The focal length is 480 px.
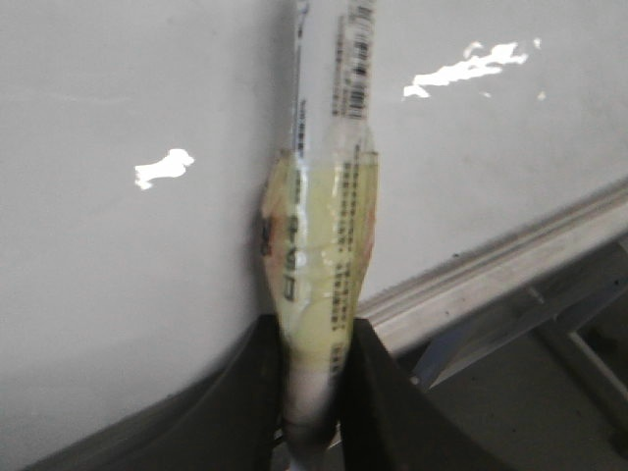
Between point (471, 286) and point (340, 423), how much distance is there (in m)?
0.073

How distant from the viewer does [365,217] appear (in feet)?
0.311

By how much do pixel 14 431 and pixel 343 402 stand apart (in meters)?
0.073

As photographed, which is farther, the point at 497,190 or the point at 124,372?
the point at 497,190

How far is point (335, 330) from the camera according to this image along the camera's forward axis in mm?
95

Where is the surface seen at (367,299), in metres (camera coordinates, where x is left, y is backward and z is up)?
(-0.016, -0.146, -0.025)

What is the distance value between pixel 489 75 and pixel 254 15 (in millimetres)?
77

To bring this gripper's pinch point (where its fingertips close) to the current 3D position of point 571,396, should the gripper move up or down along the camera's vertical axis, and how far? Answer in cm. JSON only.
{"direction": "down", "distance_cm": 36.2}

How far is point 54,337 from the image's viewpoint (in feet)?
0.348

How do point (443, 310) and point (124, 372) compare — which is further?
point (443, 310)

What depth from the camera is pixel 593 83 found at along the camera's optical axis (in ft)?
0.544

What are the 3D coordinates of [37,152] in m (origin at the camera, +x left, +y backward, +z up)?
(0.054, -0.095, 0.012)

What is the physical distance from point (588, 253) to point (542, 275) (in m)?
0.022

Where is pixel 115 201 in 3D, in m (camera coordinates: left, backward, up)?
(0.042, -0.102, 0.003)

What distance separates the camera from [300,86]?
0.088m

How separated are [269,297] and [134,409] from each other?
4.0cm

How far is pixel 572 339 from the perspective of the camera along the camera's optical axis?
1039 millimetres

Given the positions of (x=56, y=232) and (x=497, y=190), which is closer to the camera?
(x=56, y=232)

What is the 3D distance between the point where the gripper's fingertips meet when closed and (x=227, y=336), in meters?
0.022

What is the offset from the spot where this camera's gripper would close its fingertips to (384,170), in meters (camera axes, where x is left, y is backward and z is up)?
(-0.020, -0.023, 0.046)

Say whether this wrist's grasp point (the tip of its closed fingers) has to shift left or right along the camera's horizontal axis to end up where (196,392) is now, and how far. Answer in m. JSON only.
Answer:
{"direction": "left", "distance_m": 0.029}

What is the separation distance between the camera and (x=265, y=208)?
0.099 metres

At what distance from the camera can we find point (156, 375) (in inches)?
4.59

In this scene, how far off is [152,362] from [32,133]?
0.189 feet

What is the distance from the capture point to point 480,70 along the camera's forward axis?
14.6 centimetres
